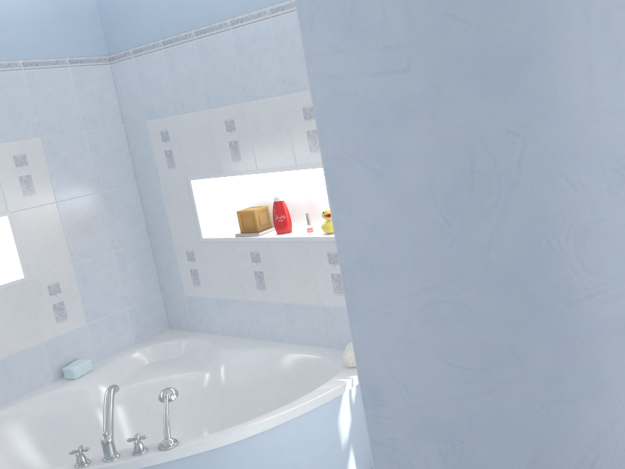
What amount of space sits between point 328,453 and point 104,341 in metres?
1.55

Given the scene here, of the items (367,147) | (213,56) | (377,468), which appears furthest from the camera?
(213,56)

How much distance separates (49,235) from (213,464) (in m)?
1.59

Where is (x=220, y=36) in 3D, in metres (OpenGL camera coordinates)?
(-0.43, 0.93, -3.17)

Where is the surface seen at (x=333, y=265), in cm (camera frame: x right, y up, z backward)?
(10, -14, -309)

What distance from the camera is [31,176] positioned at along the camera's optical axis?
3.40 metres

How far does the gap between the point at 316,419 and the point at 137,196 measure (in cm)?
181

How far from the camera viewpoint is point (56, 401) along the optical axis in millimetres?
3323

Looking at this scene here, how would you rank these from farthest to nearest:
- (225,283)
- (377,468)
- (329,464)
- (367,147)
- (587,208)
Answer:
(225,283), (329,464), (377,468), (367,147), (587,208)

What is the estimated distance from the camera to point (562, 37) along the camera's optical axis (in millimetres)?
315

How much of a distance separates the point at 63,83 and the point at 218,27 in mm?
947

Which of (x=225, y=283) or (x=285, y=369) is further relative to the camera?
(x=225, y=283)

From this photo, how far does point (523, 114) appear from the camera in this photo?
0.34m

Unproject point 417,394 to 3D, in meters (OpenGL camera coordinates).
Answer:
(0.07, -0.10, -0.43)

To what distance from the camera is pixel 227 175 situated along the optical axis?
11.1 feet

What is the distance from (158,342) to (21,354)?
0.74 m

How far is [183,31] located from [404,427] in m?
3.17

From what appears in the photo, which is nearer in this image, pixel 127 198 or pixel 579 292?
pixel 579 292

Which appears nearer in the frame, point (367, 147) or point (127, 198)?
point (367, 147)

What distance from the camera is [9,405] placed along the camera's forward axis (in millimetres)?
3250

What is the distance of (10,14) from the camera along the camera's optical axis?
3.33m

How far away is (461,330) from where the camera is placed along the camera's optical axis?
0.39 meters

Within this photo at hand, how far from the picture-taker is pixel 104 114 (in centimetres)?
372
